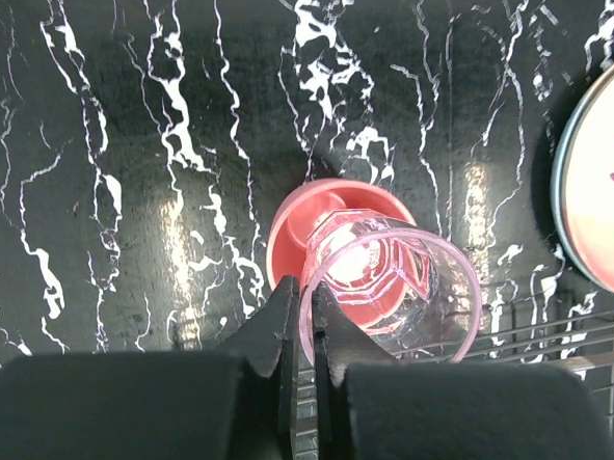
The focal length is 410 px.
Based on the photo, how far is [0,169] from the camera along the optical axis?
27.3cm

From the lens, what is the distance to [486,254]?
321mm

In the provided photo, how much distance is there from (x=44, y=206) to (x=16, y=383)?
29.6 centimetres

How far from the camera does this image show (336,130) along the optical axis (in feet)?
0.95

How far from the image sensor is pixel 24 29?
10.13 inches

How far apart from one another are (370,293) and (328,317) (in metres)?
0.10

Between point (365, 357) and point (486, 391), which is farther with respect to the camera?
point (365, 357)

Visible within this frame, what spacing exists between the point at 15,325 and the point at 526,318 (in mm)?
401

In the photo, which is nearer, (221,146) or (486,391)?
(486,391)

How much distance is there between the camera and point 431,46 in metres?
0.28

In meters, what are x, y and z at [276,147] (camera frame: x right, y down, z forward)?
(-0.021, -0.058, 0.288)

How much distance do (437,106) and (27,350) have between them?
35.2cm

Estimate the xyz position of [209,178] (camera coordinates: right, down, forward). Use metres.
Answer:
(-0.069, -0.037, 0.287)

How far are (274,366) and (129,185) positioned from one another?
248 mm

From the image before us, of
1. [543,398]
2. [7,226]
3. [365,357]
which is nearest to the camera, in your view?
[543,398]

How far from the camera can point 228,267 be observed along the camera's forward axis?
0.30 m

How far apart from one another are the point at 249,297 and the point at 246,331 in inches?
8.69

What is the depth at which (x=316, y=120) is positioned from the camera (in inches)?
11.28

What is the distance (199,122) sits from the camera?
0.28 metres

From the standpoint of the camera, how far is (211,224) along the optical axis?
29.4cm

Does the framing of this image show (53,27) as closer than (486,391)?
No

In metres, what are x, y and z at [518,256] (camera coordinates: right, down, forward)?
(0.172, 0.022, 0.324)

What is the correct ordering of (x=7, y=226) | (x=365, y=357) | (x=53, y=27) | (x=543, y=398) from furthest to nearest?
1. (x=7, y=226)
2. (x=53, y=27)
3. (x=365, y=357)
4. (x=543, y=398)
